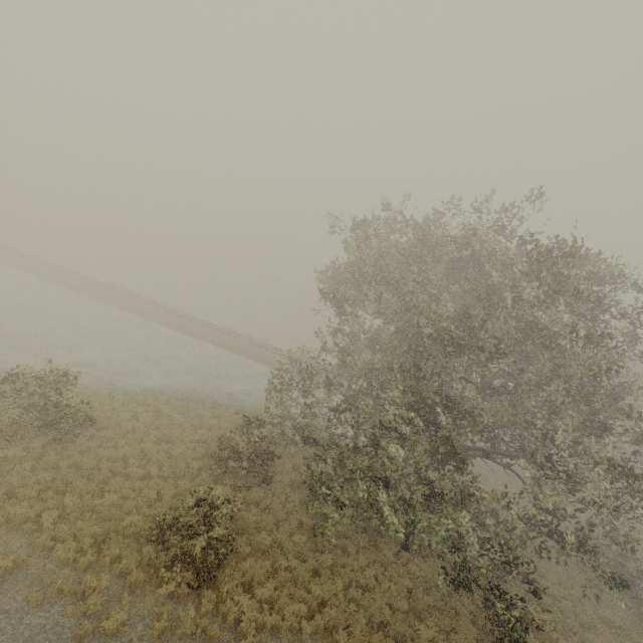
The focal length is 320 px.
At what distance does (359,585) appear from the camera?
41.4 feet

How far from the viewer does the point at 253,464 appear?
56.5 ft

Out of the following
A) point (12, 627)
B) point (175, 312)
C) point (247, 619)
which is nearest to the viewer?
point (12, 627)

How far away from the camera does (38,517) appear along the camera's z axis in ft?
35.2

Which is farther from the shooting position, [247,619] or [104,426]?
[104,426]

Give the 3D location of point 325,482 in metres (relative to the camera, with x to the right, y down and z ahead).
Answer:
(0.15, 6.65, 13.26)

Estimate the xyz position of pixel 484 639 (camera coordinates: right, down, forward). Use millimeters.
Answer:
(6125, 11931, 12062)

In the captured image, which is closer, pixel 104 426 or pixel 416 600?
pixel 416 600

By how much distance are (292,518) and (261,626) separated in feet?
15.0

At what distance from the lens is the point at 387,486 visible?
38.0 ft

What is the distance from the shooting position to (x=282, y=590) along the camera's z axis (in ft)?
35.9

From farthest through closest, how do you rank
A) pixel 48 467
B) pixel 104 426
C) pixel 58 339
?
pixel 58 339
pixel 104 426
pixel 48 467

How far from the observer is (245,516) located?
13.1 metres

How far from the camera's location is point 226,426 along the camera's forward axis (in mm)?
19141

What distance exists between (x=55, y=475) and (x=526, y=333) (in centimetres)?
1787

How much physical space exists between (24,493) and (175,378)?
520 inches

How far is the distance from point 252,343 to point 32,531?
26.5 meters

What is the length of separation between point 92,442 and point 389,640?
13718 mm

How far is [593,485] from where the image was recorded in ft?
33.8

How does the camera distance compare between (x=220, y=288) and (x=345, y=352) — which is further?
(x=220, y=288)

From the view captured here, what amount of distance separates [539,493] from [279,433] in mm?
11626
